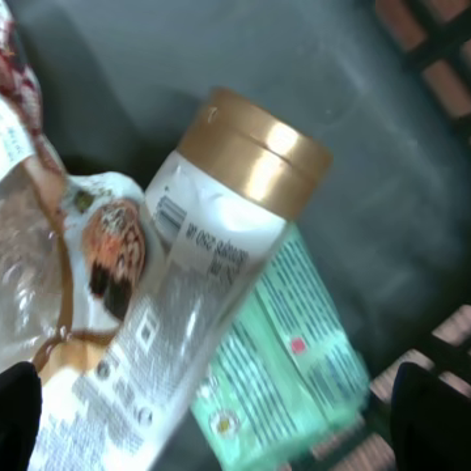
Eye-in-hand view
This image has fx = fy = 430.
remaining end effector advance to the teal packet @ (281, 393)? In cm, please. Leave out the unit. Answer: 6
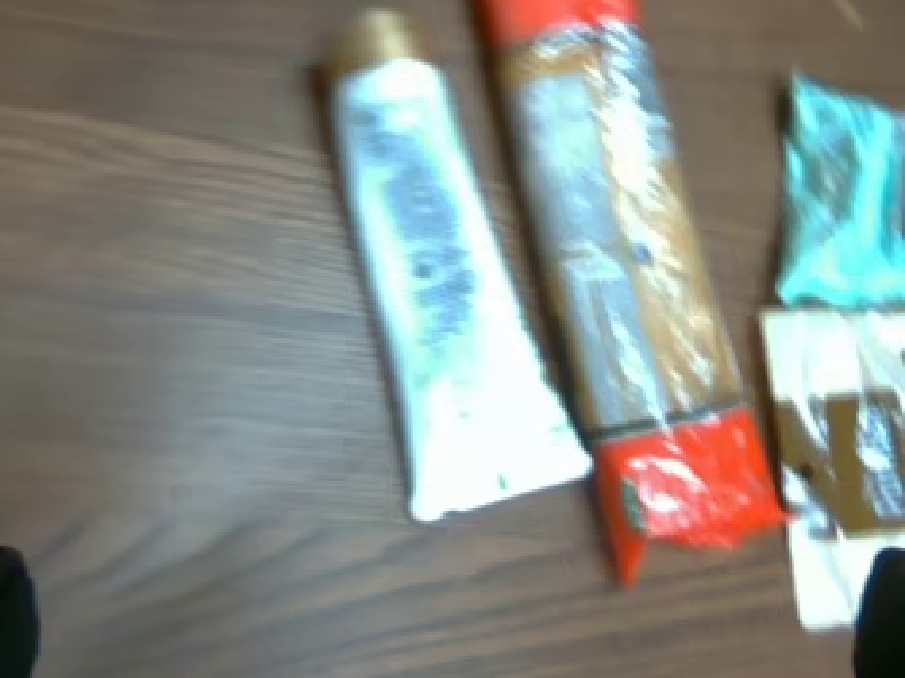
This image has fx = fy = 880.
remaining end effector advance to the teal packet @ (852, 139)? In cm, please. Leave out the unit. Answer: 37
